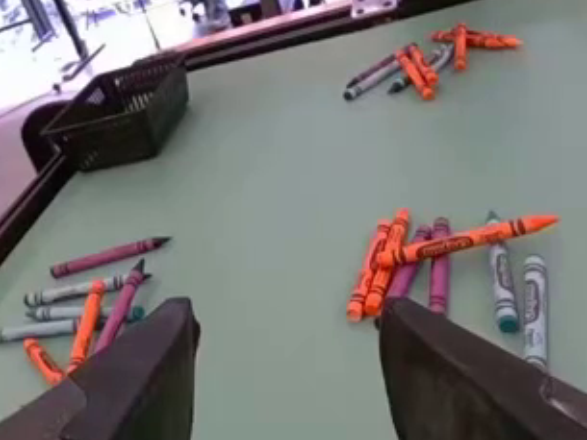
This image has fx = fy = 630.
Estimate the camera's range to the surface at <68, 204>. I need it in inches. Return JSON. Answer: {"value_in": 22.3}
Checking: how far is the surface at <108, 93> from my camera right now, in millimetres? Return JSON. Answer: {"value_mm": 680}
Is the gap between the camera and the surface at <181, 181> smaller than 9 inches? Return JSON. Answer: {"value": false}
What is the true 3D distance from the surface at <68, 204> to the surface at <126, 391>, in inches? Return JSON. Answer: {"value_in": 21.0}
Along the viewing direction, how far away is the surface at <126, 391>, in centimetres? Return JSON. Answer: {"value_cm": 7.0}
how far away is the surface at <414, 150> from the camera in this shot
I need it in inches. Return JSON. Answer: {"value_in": 18.1}
